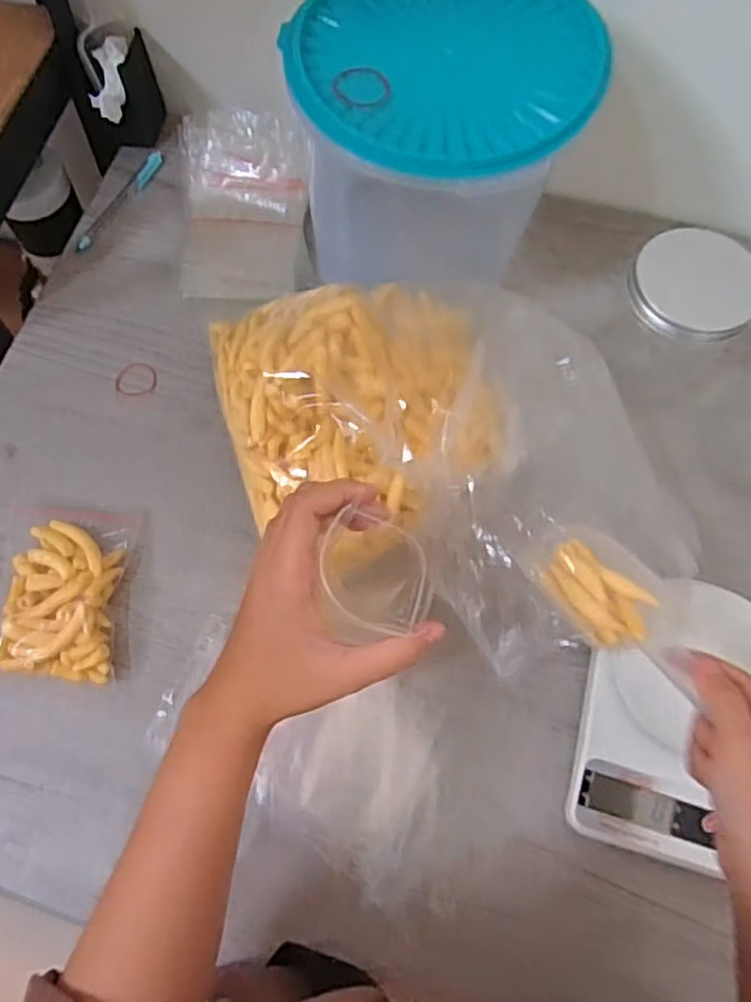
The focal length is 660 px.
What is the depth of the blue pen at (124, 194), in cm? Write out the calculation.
Opposite edges: (162, 152), (78, 253)
Physical size parallel to the image plane ~ 12.5 cm
Apparent size = sqrt((162 - 78)**2 + (253 - 152)**2) = 131 px
Distance from the camera = focal length * physical size / apparent size = 660 * 12.5 / 131 = 63.0 cm
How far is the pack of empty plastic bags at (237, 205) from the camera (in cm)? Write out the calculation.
Opposite edges: (244, 110), (244, 301)
Physical size parallel to the image plane ~ 17.1 cm
Apparent size = 301 - 110 = 191 px
Distance from the camera = focal length * physical size / apparent size = 660 * 17.1 / 191 = 59.1 cm
